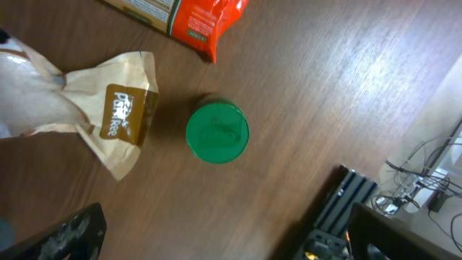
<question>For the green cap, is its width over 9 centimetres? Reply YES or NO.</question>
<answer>NO.</answer>
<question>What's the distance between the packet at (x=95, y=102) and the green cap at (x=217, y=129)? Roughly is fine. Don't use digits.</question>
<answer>Thirteen centimetres.</answer>
